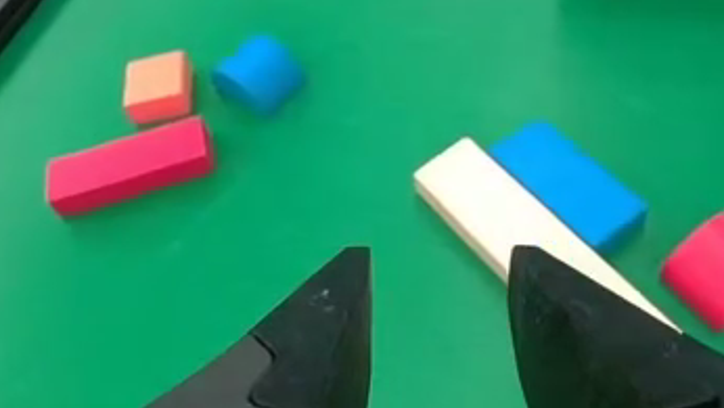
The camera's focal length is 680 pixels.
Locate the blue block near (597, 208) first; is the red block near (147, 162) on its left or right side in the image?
Left
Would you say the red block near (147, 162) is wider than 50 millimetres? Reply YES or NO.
NO
